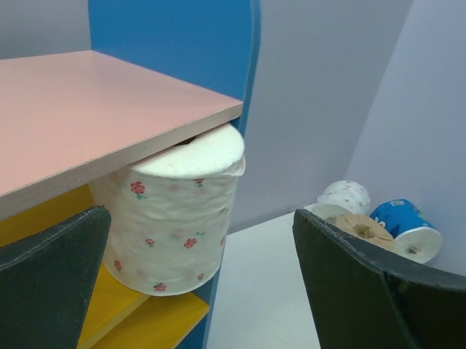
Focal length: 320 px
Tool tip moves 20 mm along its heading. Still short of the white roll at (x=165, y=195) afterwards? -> yes
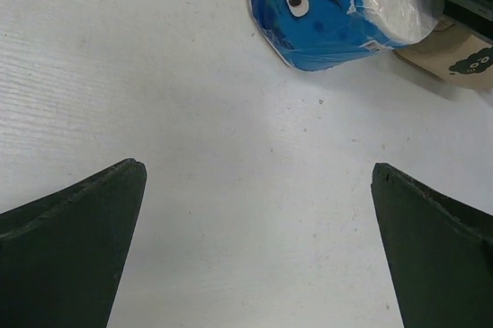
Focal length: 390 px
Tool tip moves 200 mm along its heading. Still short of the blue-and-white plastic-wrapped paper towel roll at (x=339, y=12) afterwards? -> no
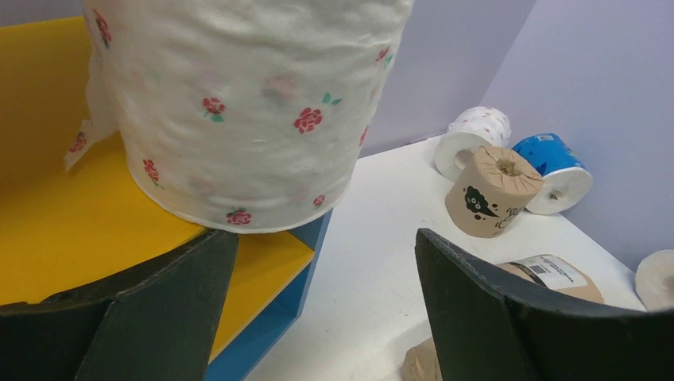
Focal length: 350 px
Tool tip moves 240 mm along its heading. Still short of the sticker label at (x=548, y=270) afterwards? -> no
